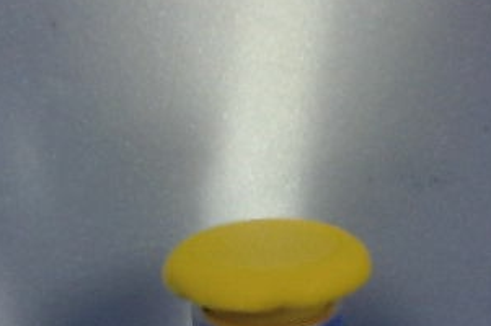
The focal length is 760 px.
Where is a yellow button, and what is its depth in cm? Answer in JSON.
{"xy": [260, 266], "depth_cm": 14.1}
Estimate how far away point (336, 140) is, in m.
0.180
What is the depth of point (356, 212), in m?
0.186
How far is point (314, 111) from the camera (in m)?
0.177
